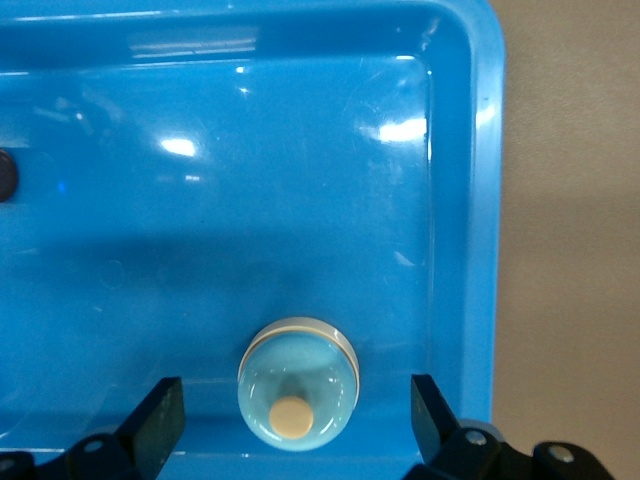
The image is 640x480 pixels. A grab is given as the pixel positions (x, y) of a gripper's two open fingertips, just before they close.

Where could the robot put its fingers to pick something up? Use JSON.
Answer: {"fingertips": [[221, 361], [381, 393]]}

